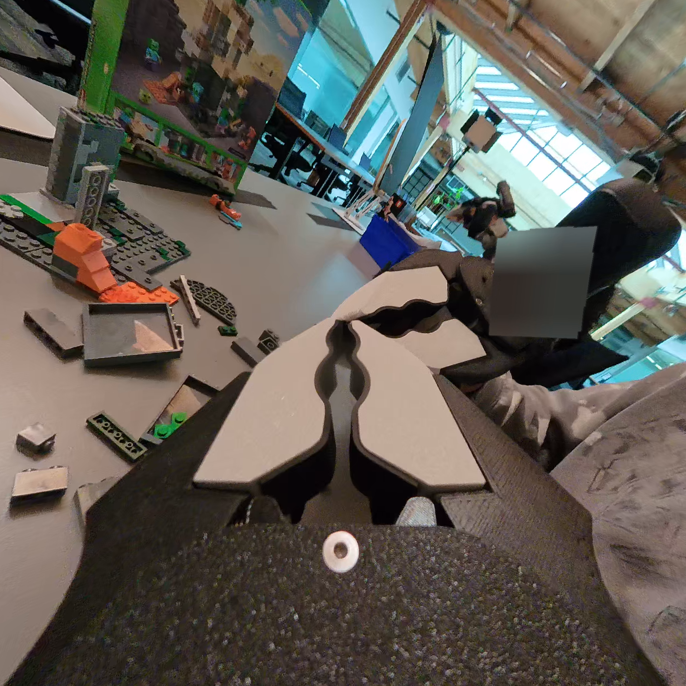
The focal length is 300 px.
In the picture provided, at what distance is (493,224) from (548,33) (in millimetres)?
4796

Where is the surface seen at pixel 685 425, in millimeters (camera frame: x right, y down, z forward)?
(266, 65, 230)

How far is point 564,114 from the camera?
3.993 m

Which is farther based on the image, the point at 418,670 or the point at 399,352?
the point at 399,352

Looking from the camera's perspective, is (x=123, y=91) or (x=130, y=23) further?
(x=123, y=91)

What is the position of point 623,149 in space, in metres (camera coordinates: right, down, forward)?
(3.556, -2.450, 3.806)

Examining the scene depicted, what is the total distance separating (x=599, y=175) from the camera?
469.1 cm

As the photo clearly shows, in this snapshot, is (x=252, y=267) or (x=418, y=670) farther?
(x=252, y=267)

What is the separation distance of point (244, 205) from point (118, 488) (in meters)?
0.563

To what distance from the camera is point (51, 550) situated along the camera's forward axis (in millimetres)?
119

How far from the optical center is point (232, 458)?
6.8 centimetres

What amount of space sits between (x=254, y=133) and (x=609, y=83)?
16.096ft

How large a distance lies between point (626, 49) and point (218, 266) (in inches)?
210.30

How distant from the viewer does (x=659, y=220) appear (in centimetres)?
13.6

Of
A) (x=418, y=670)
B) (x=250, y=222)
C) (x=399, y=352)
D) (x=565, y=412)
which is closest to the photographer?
(x=418, y=670)

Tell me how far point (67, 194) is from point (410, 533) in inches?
13.43

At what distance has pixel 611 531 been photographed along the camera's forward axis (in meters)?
0.201

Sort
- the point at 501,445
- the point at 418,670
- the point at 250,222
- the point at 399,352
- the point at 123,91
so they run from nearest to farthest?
the point at 418,670 < the point at 501,445 < the point at 399,352 < the point at 123,91 < the point at 250,222

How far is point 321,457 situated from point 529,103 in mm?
6807

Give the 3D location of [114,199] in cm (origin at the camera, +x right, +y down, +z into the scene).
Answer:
(-22.4, -13.9, 29.7)

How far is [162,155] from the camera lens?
41.4 cm

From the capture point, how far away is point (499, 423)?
30.4 centimetres

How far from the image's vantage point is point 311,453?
69mm
